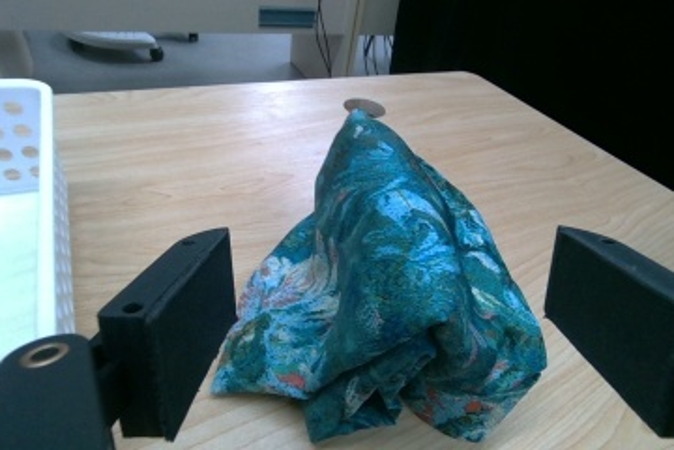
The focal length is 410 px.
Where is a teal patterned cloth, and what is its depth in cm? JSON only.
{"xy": [386, 323], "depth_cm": 13.5}
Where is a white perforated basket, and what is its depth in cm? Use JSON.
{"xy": [12, 285], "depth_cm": 22.0}
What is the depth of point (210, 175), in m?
0.326
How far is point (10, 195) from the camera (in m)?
0.268
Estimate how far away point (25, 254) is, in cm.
23.6
